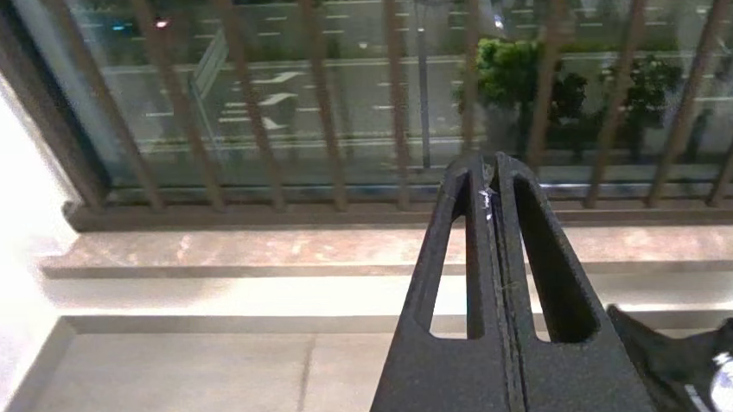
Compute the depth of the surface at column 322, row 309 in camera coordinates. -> 127.7 cm.
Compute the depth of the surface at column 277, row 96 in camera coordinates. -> 99.6 cm.
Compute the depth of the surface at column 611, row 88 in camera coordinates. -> 91.0 cm.
